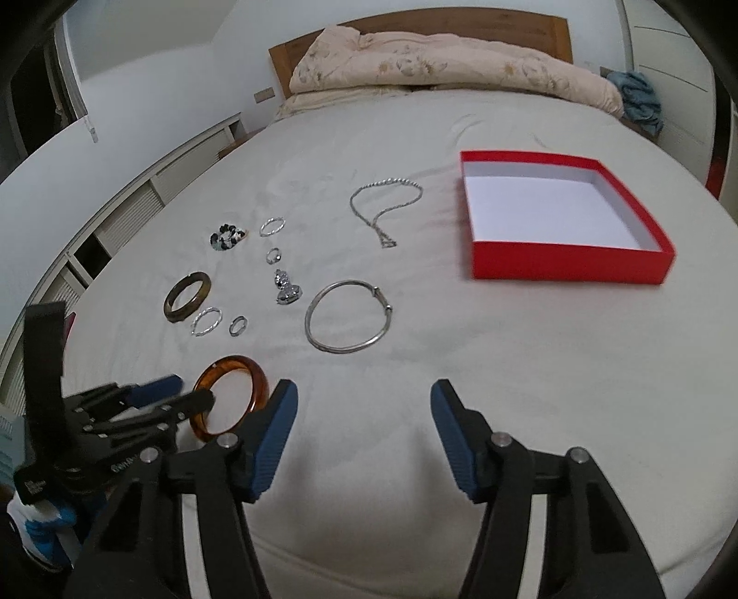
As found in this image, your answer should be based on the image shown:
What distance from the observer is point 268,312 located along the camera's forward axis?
0.245 meters

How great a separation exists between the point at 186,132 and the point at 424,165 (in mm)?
1711

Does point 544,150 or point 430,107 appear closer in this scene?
point 544,150

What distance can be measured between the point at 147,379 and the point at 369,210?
0.314 meters

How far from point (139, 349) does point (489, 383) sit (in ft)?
1.205

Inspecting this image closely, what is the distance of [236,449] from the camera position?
72 millimetres

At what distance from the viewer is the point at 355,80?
1.014 metres

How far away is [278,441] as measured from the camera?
91 mm

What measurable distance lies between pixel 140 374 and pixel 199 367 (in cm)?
9.9

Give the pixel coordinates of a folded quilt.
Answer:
(442, 70)

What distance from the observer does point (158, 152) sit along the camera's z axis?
3.572ft

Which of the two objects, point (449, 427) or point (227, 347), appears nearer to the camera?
point (449, 427)

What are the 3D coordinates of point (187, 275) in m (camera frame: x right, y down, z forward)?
(-0.248, -0.048, 0.336)

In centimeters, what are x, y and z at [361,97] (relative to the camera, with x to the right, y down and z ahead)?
(-1.9, -100.5, 106.5)

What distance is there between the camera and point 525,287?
0.196 meters

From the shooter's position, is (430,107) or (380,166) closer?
(380,166)

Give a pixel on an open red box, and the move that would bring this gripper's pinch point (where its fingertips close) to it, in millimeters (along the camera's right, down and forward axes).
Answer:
[562, 222], offset (203, -128, 103)

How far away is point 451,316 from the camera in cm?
19.7

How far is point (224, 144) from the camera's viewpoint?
158.6cm
